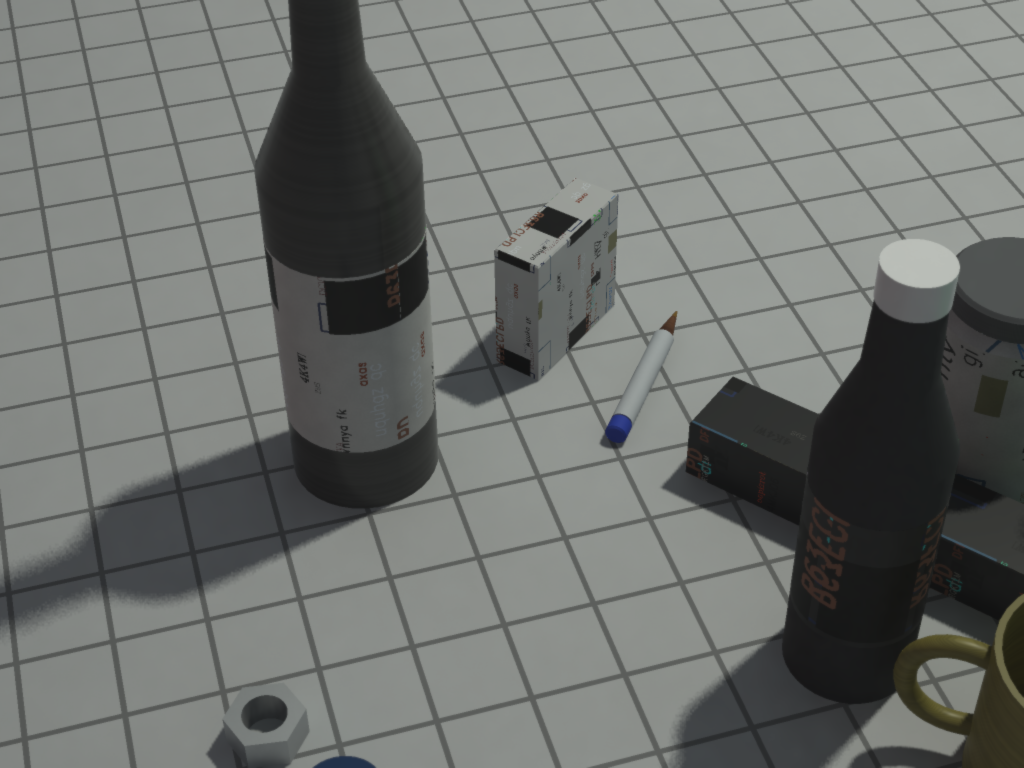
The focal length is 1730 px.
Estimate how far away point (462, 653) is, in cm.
81.2
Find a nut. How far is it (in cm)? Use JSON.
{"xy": [259, 709], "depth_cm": 78.0}
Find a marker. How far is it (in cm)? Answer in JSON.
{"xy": [641, 382], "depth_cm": 93.3}
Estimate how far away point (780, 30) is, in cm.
122.1
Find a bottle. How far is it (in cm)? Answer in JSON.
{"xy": [877, 488], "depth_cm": 69.6}
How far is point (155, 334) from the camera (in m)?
0.985
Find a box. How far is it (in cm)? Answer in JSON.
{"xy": [555, 277], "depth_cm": 92.0}
